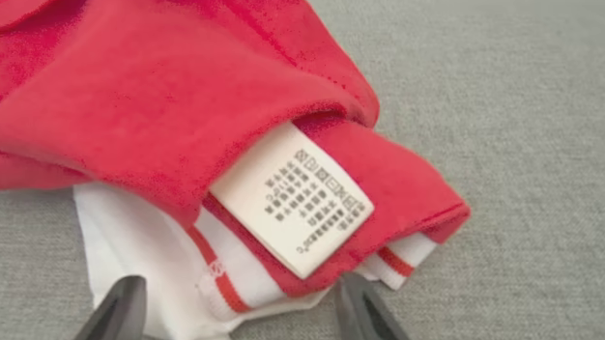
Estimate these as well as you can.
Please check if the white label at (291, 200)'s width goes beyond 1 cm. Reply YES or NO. YES.
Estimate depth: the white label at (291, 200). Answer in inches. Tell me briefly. In this image, the depth of the white label at (291, 200) is roughly 4.3 in.
